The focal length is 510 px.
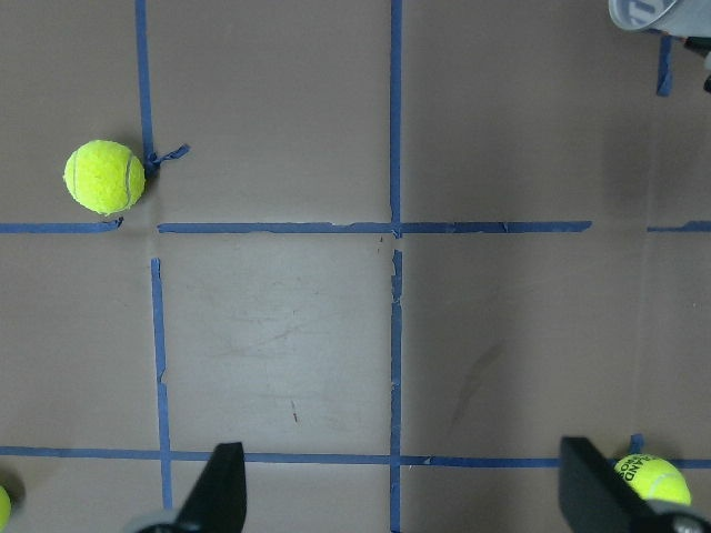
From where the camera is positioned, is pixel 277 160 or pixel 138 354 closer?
pixel 277 160

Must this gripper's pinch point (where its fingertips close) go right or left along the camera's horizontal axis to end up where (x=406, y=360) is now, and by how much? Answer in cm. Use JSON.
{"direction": "right", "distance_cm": 3.4}

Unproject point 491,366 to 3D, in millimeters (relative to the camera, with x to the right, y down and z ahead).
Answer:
(131, 101, 514)

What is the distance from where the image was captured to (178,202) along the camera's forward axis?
1.660 ft

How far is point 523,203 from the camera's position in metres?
0.491

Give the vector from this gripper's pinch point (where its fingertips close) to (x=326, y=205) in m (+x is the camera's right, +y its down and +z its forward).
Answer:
(-0.045, -0.116, 0.339)

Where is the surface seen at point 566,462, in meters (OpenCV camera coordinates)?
(0.056, 0.054, 0.140)

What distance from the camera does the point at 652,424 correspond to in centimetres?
51.3

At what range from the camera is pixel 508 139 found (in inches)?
19.03

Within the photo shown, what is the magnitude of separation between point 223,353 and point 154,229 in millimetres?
142

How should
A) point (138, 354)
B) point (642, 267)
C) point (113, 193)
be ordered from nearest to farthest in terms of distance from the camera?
1. point (113, 193)
2. point (642, 267)
3. point (138, 354)

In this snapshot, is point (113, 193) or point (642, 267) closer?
point (113, 193)

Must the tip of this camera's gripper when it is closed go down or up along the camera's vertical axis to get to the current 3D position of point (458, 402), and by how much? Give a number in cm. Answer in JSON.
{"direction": "down", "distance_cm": 8.0}

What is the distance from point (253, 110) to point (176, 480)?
0.392 m

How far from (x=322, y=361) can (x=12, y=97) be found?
400 mm

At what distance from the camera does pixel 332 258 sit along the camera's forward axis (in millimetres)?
506

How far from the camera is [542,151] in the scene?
483mm

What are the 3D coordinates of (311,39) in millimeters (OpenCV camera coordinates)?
(-45, -211, 479)

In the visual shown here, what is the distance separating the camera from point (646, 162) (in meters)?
0.480

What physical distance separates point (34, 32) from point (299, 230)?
1.035ft

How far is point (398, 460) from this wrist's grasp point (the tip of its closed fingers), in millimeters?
398

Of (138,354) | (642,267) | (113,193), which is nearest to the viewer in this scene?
(113,193)

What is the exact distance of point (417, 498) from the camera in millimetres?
536

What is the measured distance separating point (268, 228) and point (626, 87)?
360mm

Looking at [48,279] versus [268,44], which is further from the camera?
[48,279]

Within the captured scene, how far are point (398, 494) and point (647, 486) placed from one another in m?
0.236

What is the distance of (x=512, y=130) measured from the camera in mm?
482
